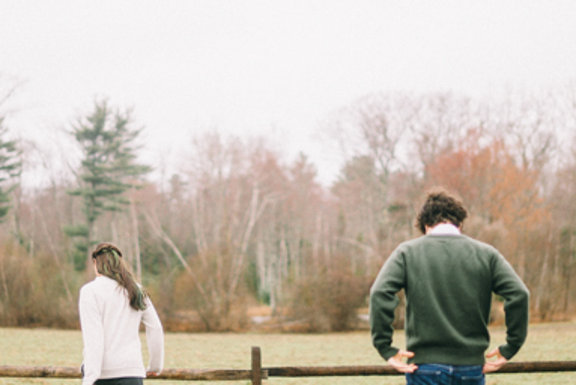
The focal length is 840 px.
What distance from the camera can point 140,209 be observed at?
59.2 m

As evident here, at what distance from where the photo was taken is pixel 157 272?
55635 mm

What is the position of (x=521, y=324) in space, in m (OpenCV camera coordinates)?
(1.28, 0.72, 4.77)

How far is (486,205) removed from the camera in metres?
52.4

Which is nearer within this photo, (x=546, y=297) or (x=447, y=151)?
(x=546, y=297)

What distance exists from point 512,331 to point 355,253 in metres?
51.3

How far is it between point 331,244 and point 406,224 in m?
9.04

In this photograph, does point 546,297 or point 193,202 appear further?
point 193,202

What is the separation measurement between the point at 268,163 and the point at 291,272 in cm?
1418

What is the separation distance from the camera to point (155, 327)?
6.67 metres

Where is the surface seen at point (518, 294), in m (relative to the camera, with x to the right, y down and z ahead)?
(1.26, 0.55, 4.72)

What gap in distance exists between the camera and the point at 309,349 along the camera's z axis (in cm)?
3554

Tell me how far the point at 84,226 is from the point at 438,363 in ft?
183

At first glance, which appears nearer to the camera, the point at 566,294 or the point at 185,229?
the point at 566,294

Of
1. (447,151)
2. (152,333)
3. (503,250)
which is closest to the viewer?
(152,333)

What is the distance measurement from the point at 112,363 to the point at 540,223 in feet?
152

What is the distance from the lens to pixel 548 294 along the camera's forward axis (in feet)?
157

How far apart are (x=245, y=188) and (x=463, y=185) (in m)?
15.0

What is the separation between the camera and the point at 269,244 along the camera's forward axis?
68.4 m

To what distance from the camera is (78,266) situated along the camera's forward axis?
183 ft

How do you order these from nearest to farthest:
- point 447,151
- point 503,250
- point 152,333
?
point 152,333, point 503,250, point 447,151

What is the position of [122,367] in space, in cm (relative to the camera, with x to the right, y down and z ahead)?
(-127, 134, 655)

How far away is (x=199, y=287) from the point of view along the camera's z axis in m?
50.0
